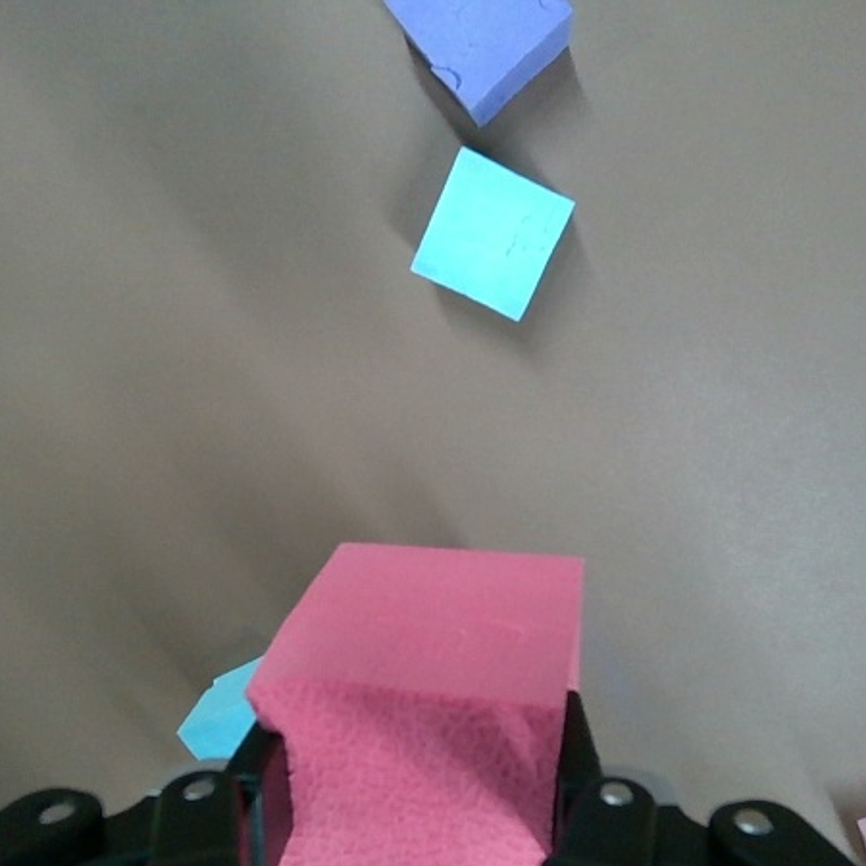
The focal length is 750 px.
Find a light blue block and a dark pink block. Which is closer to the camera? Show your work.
Light blue block: pixel (495, 229), depth ≈ 35.1 cm
Dark pink block: pixel (414, 682), depth ≈ 12.7 cm
Comparison: 12.7 < 35.1
Closer to the camera: dark pink block
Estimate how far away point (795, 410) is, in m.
0.42
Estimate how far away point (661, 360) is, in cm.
42.1
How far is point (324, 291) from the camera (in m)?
0.42
